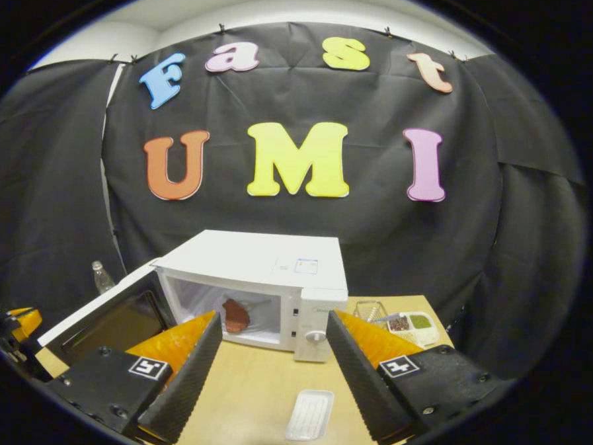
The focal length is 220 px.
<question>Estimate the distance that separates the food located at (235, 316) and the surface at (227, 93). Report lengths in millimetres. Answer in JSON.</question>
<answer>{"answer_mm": 901}</answer>
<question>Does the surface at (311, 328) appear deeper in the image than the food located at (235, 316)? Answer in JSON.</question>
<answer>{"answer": false}</answer>
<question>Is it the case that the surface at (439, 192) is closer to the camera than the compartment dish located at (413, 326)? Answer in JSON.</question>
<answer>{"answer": false}</answer>
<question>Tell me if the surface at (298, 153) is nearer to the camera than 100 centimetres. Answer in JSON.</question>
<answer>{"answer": true}</answer>
